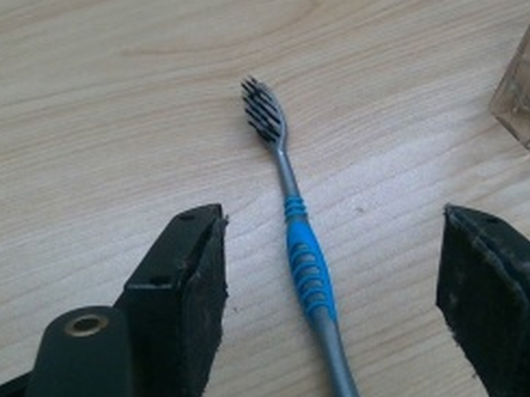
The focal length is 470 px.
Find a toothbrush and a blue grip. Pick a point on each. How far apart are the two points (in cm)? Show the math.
Toothbrush: at (261, 105), depth ≈ 19.1 cm
Blue grip: at (307, 257), depth ≈ 16.8 cm
Gap in the image plane ≈ 6.2 cm
Depth gap = 19.1 − 16.8 = 2.3 cm
Straight-line distance = √(gap in the image plane² + depth gap²) = √(6.2² + 2.3²) = 6.6 cm
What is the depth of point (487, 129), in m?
0.204
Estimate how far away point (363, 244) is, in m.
0.182
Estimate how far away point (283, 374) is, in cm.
16.3
